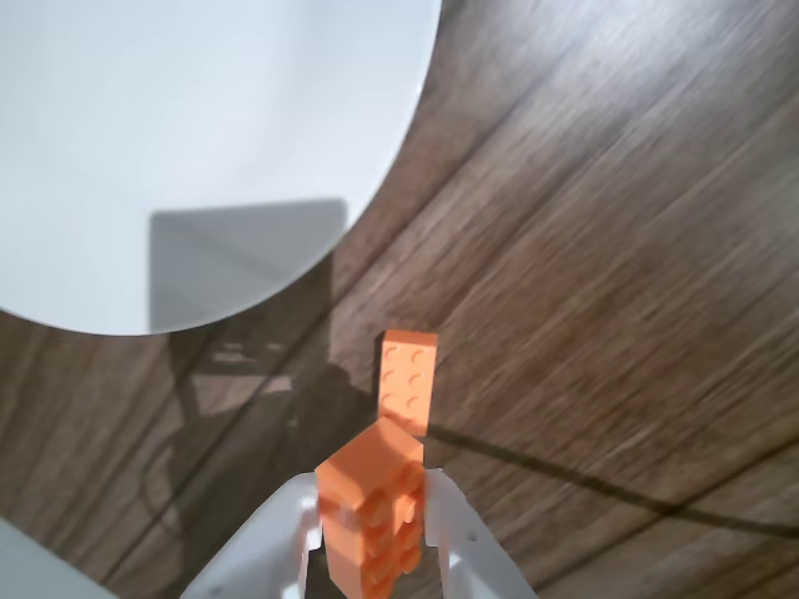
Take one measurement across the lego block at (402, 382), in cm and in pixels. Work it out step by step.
Real size: about 1.6 cm
Edges: (380, 380), (432, 385)
Size in pixels = sqrt((432 - 380)^2 + (385 - 380)^2) = 52 px
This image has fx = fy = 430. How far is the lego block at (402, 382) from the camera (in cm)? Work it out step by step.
Distance from the camera = focal length * real size / size in pixels = 430 * 1.6 / 52 = 13.2 cm
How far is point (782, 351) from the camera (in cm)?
13.6
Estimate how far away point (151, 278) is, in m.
0.137
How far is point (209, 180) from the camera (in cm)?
13.5
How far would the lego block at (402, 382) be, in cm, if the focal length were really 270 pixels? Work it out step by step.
Distance from the camera = focal length * real size / size in pixels = 270 * 1.6 / 52 = 8.3 cm
